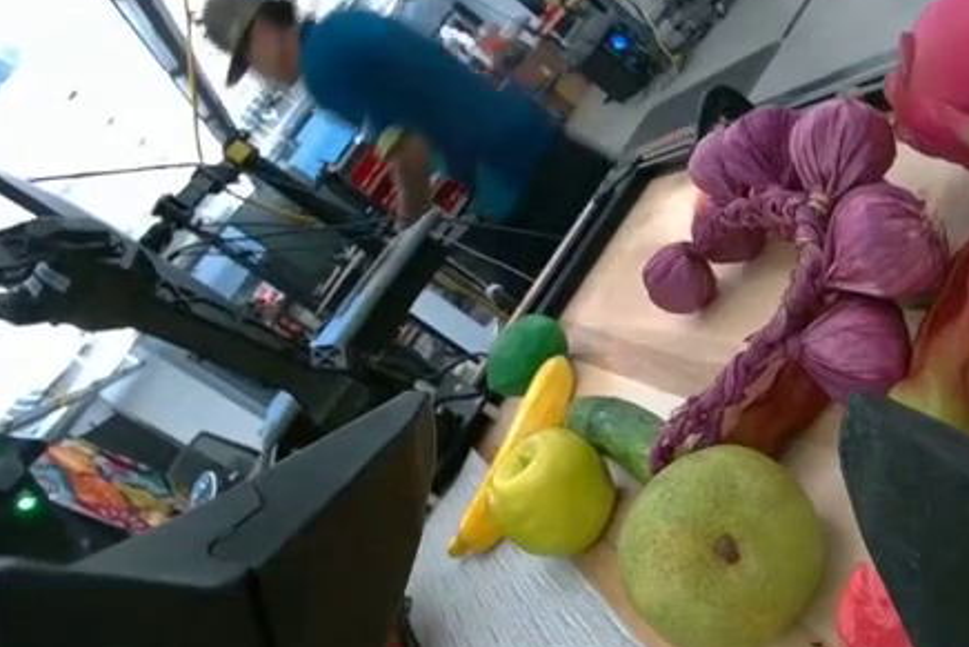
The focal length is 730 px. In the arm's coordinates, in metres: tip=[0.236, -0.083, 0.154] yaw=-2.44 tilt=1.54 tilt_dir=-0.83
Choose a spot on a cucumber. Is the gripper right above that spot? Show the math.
Cucumber: at (616, 425)
Spot straight below the gripper: below the picture
Offset right in the picture ≈ -0.127 m
Offset up in the picture ≈ 0.271 m
Picture right, in the arm's axes = (cos(yaw), sin(yaw)) = (cos(-2.44), sin(-2.44)) = (-0.764, -0.645)
Picture up, in the arm's axes = (-sin(yaw), cos(yaw)) = (0.645, -0.764)
Move = offset right × picture right + offset up × picture up = -0.127 × (-0.764, -0.645) + 0.271 × (0.645, -0.764) = (0.272, -0.125) m
Target = tip + move = (0.236, -0.083) + (0.272, -0.125) = (0.508, -0.208) m
Distance to move = √(0.272² + (-0.125)²) = 0.299 m
Lined up (within 0.02 m)? 0.299 ≥ 0.02, so no
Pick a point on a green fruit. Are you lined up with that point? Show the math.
Green fruit: at (721, 536)
Spot straight below the gripper: below the picture
Offset right in the picture ≈ -0.068 m
Offset up in the picture ≈ 0.116 m
Picture right, in the arm's axes = (cos(yaw), sin(yaw)) = (cos(-2.44), sin(-2.44)) = (-0.764, -0.645)
Picture up, in the arm's axes = (-sin(yaw), cos(yaw)) = (0.645, -0.764)
Move = offset right × picture right + offset up × picture up = -0.068 × (-0.764, -0.645) + 0.116 × (0.645, -0.764) = (0.127, -0.045) m
Target = tip + move = (0.236, -0.083) + (0.127, -0.045) = (0.363, -0.128) m
Distance to move = √(0.127² + (-0.045)²) = 0.135 m
Lined up (within 0.02 m)? 0.135 ≥ 0.02, so no
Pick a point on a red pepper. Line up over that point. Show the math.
Red pepper: at (783, 405)
Spot straight below the gripper: below the picture
Offset right in the picture ≈ -0.032 m
Offset up in the picture ≈ 0.187 m
Picture right, in the arm's axes = (cos(yaw), sin(yaw)) = (cos(-2.44), sin(-2.44)) = (-0.764, -0.645)
Picture up, in the arm's axes = (-sin(yaw), cos(yaw)) = (0.645, -0.764)
Move = offset right × picture right + offset up × picture up = -0.032 × (-0.764, -0.645) + 0.187 × (0.645, -0.764) = (0.145, -0.122) m
Target = tip + move = (0.236, -0.083) + (0.145, -0.122) = (0.381, -0.205) m
Distance to move = √(0.145² + (-0.122)²) = 0.189 m
Lined up already (within 0.02 m)? 0.189 ≥ 0.02, so no
